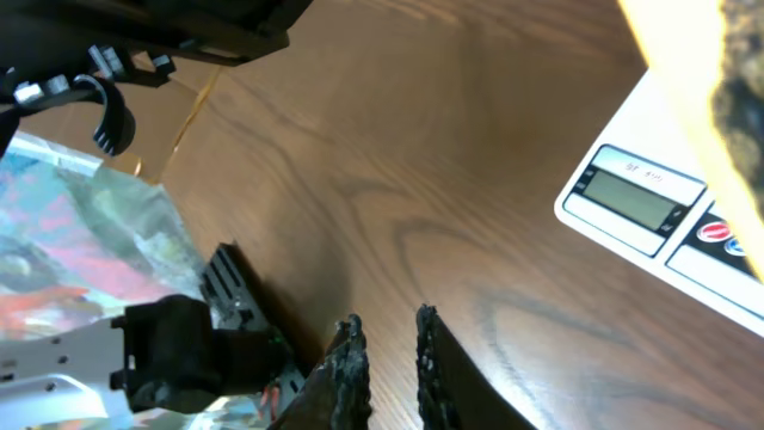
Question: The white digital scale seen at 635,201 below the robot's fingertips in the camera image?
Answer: no

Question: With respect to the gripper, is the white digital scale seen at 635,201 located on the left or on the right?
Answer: right

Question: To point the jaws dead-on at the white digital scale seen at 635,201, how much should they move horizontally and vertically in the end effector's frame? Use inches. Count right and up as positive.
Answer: (6.6, -1.1)

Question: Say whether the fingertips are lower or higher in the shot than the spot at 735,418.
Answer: higher

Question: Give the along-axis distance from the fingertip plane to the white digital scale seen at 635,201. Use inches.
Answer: 6.4

